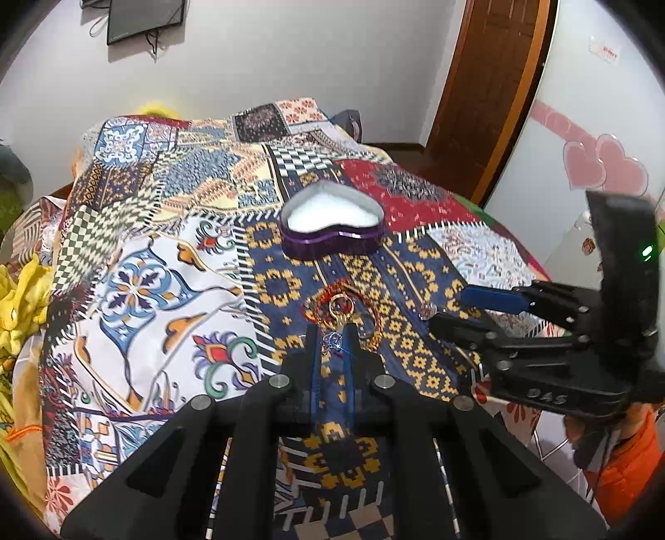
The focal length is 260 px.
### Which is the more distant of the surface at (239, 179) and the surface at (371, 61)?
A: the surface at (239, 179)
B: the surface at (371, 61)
B

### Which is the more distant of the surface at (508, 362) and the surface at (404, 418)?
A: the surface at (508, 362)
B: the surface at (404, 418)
A

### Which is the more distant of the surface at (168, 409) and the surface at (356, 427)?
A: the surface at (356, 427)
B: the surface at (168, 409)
B

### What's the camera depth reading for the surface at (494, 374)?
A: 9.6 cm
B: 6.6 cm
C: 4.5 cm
A

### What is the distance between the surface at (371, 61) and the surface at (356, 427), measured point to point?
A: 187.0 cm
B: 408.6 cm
A

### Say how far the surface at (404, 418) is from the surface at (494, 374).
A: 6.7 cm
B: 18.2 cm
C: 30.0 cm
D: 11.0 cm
A

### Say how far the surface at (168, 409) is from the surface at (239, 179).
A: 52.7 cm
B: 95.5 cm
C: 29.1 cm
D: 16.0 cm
C

